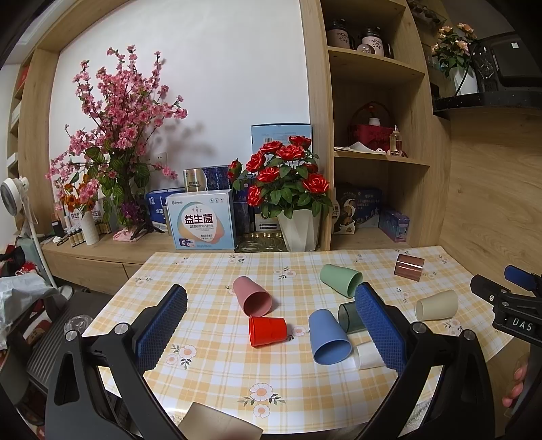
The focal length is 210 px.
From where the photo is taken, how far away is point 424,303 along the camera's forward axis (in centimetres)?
35.7

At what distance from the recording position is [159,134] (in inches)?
37.76

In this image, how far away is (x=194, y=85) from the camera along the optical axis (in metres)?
0.861

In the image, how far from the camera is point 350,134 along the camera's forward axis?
2.740 ft

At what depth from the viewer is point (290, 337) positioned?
0.387m

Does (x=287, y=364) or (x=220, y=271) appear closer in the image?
(x=287, y=364)

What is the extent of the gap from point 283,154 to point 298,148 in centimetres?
4.8

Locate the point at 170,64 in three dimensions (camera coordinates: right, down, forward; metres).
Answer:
(-0.557, -0.898, 0.805)

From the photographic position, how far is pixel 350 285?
0.518 metres

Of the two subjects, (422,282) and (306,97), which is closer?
(422,282)

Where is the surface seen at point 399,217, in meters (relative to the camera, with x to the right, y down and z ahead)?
(0.573, -0.032, 0.798)

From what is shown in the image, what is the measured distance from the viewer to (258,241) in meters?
0.896

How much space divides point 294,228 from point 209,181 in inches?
16.51

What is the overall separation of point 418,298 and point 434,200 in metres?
0.438

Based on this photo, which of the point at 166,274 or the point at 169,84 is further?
the point at 169,84

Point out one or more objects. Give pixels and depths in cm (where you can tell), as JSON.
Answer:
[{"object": "pink blossom vase", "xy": [90, 227], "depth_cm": 89.3}, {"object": "pink cup", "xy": [252, 295]}]

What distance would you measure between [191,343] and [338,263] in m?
0.507

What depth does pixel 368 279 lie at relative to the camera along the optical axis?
562 mm
